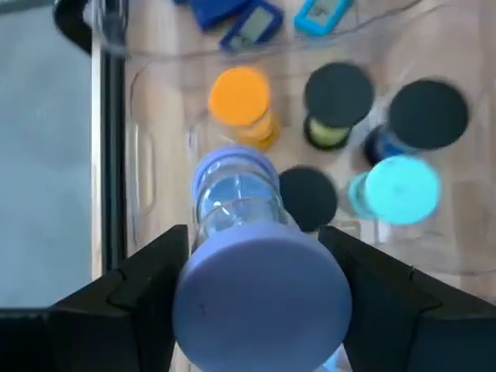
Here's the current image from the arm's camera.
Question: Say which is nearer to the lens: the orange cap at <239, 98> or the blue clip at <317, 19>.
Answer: Looks like the orange cap.

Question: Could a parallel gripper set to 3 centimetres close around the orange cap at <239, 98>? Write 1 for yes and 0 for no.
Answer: 0

